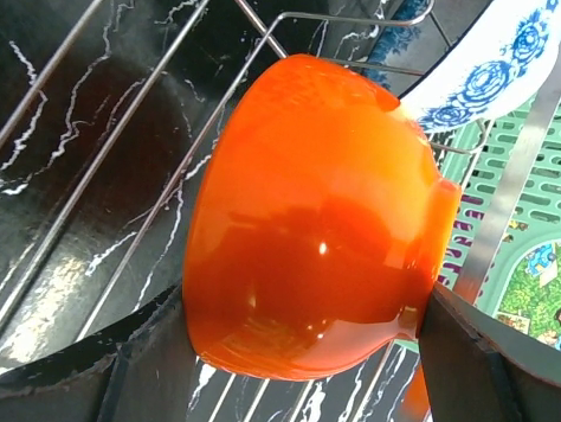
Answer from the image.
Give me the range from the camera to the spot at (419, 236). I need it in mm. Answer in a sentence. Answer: The spot at (419, 236) sits 121 millimetres from the camera.
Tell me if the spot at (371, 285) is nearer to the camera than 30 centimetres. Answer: Yes
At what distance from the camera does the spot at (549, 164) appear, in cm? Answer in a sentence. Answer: Looking through the camera, the spot at (549, 164) is about 35.3 centimetres away.
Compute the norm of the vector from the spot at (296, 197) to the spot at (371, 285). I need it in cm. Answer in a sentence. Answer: A straight line from the spot at (296, 197) to the spot at (371, 285) would be 2.9 centimetres long.
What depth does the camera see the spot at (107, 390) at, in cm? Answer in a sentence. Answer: Looking through the camera, the spot at (107, 390) is about 7.6 centimetres away.
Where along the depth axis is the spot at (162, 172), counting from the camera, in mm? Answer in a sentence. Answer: Seen from the camera, the spot at (162, 172) lies at a depth of 218 millimetres.
